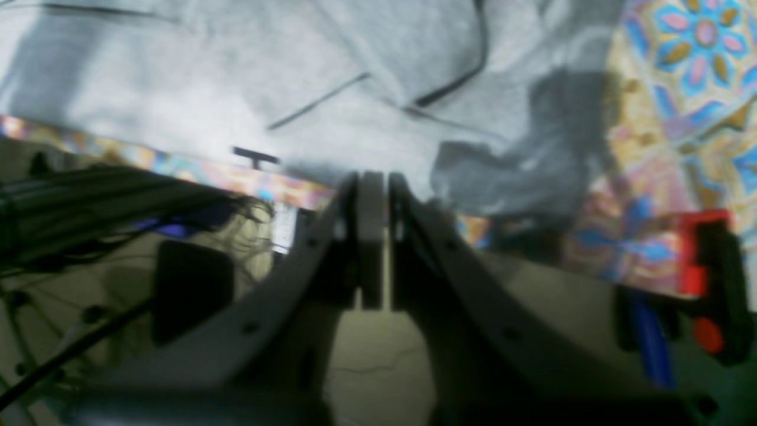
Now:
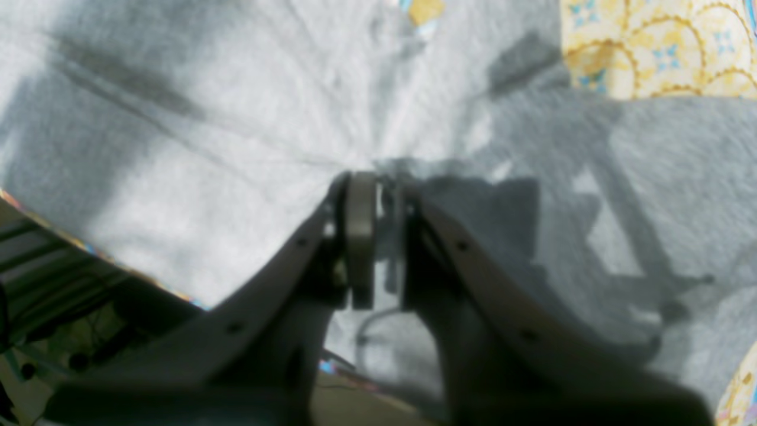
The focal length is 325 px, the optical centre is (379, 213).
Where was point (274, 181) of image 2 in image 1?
[183, 30]
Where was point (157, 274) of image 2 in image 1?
[120, 139]
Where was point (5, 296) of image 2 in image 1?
[16, 213]
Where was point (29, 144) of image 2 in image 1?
[15, 63]
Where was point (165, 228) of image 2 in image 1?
[117, 96]
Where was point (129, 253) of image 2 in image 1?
[98, 128]
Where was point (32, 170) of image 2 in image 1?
[20, 83]
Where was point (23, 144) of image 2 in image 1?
[11, 65]
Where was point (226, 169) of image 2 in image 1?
[148, 32]
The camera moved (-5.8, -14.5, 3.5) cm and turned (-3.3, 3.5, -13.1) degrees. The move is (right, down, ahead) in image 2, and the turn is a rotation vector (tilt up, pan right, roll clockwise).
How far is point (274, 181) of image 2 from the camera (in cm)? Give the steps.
Match in image 1: (183, 30)
Lens distortion: small
With the camera's turn undone = (183, 30) rotated by (3.3, -3.5, 13.1) degrees = (200, -49)
Parallax in y = -49 − 181 = -230 px
Pixels from centre = -49 − 213 = -262 px
Depth = (focal length × move down − pixels from centre × move ahead) / parallax = (325 × (-14.5) − (-262) × 3.5) / (-230) = (-4712.5 − (-917)) / (-230) = -3795.5 / (-230) = 16.5 cm
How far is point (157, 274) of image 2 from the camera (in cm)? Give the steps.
Match in image 1: (120, 139)
Lens distortion: small
With the camera's turn undone = (120, 139) rotated by (3.3, -3.5, 13.1) degrees = (108, 51)
Parallax in y = 51 − 274 = -223 px
Pixels from centre = 51 − 213 = -162 px
Depth = (focal length × move down − pixels from centre × move ahead) / parallax = (325 × (-14.5) − (-162) × 3.5) / (-223) = (-4712.5 − (-567)) / (-223) = -4145.5 / (-223) = 18.6 cm
